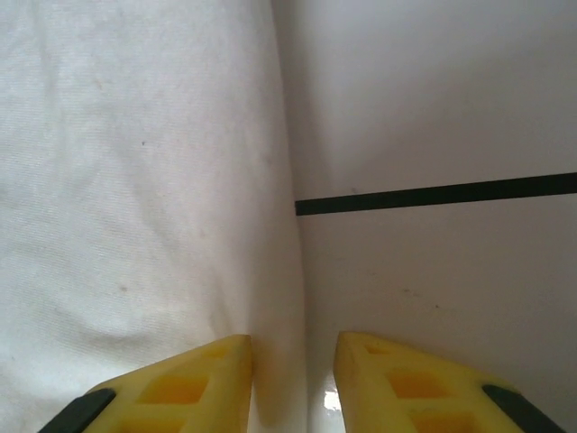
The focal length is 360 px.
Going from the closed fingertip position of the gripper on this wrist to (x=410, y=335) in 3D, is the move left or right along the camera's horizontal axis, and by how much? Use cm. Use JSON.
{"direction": "right", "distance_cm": 2.7}

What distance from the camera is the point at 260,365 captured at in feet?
0.312

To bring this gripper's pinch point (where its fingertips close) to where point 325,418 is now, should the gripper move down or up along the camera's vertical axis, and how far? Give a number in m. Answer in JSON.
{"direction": "down", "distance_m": 0.020}

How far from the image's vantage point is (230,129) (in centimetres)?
9.7

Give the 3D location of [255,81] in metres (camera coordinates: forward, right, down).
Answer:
(0.094, -0.009, -0.037)

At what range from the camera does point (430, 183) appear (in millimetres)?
79

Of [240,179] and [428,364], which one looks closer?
[428,364]

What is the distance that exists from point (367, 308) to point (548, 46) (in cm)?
6.6

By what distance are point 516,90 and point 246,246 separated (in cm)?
7.1

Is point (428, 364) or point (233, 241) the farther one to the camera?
point (233, 241)

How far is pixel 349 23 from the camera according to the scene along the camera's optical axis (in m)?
0.084

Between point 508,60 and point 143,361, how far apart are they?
4.73 inches

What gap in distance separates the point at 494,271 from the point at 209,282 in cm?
7.1

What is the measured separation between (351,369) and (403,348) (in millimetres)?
12

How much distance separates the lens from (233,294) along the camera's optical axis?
9.8cm

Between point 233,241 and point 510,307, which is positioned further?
point 233,241

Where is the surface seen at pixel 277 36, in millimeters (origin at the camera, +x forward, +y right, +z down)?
(93, -3, -48)

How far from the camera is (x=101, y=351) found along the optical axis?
111 millimetres

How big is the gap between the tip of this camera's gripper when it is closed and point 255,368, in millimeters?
12

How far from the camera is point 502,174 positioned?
0.073 meters

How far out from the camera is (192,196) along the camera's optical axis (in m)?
0.101

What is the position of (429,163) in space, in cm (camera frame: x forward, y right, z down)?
(7.9, 3.1, -1.3)

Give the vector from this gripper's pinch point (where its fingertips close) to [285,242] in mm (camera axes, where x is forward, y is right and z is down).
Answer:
(1, -3, -29)

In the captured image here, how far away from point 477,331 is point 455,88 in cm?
5.3

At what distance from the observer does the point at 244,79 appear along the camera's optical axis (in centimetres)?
9.5
